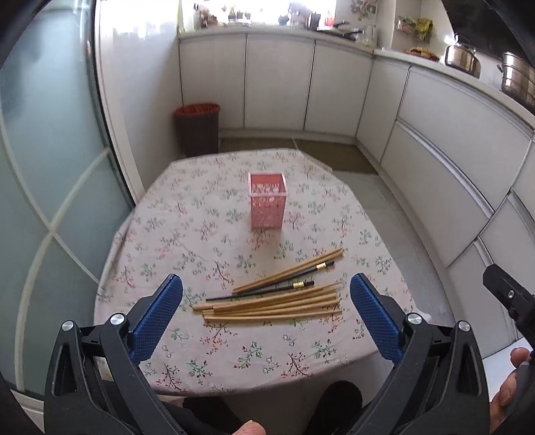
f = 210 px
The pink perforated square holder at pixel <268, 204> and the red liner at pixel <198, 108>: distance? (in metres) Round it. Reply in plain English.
In the real scene, the pink perforated square holder at pixel <268, 204> and the red liner at pixel <198, 108> are separated by 1.02 metres, point to point.
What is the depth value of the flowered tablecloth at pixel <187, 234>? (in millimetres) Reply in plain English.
From the viewpoint of this photo, the flowered tablecloth at pixel <187, 234> is 432 millimetres away.
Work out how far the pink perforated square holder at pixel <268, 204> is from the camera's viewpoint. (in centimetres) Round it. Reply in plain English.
Relative to the camera, the pink perforated square holder at pixel <268, 204> sits at a depth of 40 centimetres.
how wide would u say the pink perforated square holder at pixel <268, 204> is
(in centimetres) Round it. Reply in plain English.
To grasp the pink perforated square holder at pixel <268, 204>, the gripper must open about 7 centimetres.
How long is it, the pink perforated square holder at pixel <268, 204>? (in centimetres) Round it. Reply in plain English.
The overall length of the pink perforated square holder at pixel <268, 204> works out to 12 centimetres.
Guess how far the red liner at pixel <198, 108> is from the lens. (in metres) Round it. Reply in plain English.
The red liner at pixel <198, 108> is at a depth of 1.08 metres.
